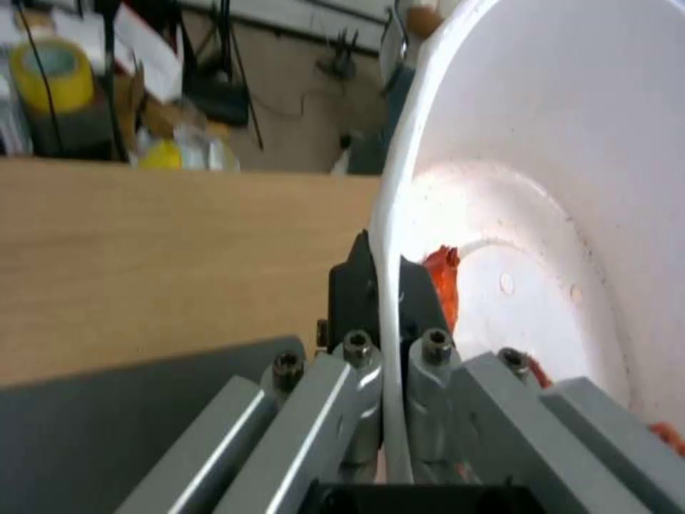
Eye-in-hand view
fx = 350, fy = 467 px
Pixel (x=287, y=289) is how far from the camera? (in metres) The camera is 0.511 m from pixel (x=287, y=289).
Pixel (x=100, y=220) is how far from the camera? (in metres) The camera is 0.461 m from pixel (x=100, y=220).
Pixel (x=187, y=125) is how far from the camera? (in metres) The camera is 1.400 m from pixel (x=187, y=125).
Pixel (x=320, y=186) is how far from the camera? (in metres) The camera is 0.660 m from pixel (x=320, y=186).
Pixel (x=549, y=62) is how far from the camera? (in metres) The camera is 0.191 m from pixel (x=549, y=62).
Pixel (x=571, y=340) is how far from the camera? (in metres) The camera is 0.223 m from pixel (x=571, y=340).
